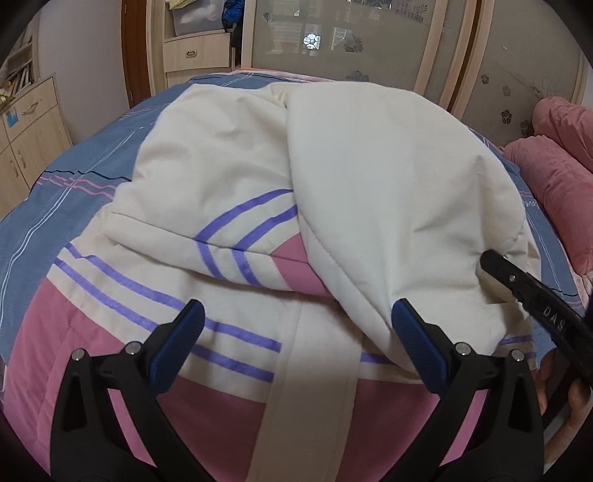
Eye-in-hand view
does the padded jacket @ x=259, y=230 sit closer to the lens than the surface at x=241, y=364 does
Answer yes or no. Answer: No
